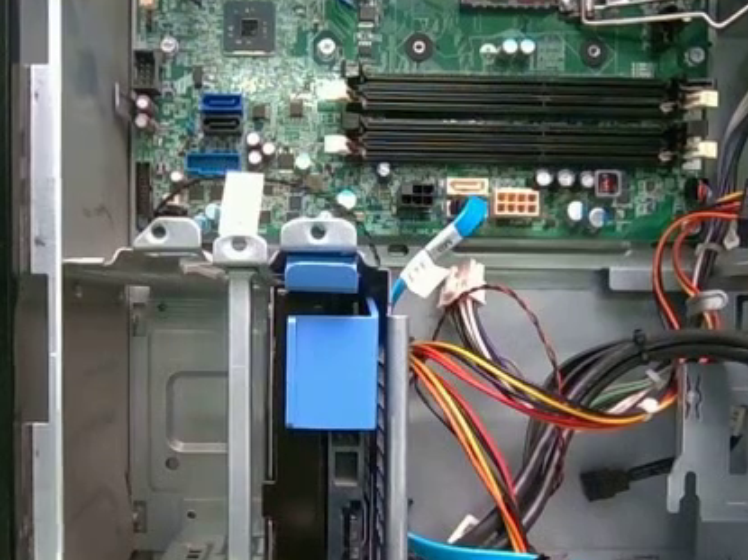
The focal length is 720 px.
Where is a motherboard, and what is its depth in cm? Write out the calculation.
Location: (383, 51)
Edge pixels: (134, 62), (705, 66)
Span in the image = sqrt((705 - 134)**2 + (66 - 62)**2) = 571 px
Real span ~ 24.5 cm
Depth = focal length * real span / span in the image = 720 * 24.5 / 571 = 30.9 cm
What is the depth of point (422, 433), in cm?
32.1
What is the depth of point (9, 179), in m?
0.148
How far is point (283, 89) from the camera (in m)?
0.303
